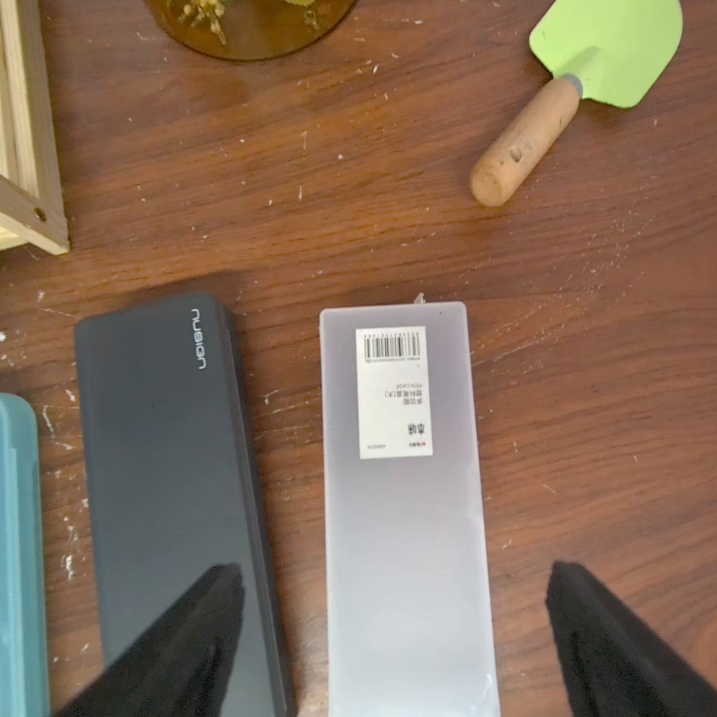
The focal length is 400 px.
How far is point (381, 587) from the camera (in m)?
0.17
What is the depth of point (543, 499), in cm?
20.3
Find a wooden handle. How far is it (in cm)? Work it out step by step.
Position in the image: (542, 120)
Edge pixels: (507, 127), (543, 156)
Apparent size = sqrt((543 - 507)^2 + (156 - 127)^2) = 46 px
True size: about 2.3 cm
Depth = focal length * true size / apparent size = 400 * 2.3 / 46 = 20.0 cm
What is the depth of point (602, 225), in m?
0.23
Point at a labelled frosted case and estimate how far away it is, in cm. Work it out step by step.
Position in the image: (406, 558)
Edge pixels: (325, 513), (481, 509)
Apparent size = sqrt((481 - 325)^2 + (513 - 509)^2) = 156 px
True size: about 6.9 cm
Depth = focal length * true size / apparent size = 400 * 6.9 / 156 = 17.7 cm
